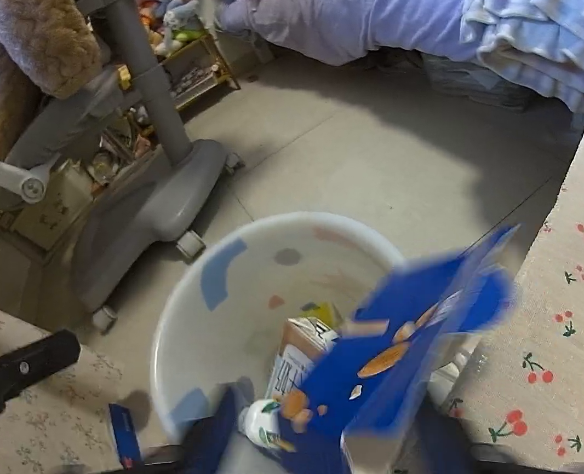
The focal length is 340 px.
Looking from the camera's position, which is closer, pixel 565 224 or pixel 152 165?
pixel 565 224

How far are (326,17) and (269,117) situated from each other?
41.7cm

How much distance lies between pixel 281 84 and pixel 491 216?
1.04 metres

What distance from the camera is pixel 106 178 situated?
1358mm

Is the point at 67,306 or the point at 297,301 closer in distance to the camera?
the point at 297,301

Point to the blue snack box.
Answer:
[390, 373]

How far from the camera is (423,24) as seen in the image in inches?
20.00

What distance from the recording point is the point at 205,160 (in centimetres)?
85.7

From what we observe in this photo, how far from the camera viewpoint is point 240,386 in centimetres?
29.3

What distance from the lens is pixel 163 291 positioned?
2.508 ft

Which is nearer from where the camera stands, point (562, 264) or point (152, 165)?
point (562, 264)

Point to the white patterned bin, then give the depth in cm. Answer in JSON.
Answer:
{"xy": [193, 312], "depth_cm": 25.0}

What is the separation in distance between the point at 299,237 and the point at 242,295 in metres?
0.08

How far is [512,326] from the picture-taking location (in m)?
0.13

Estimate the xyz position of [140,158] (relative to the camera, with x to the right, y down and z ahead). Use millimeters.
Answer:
(-685, -380, 1405)

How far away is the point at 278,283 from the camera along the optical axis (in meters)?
0.30

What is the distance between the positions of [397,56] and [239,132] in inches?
22.88

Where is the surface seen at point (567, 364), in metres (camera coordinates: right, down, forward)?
(0.125, 0.052, 0.107)

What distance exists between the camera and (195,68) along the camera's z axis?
1408 mm
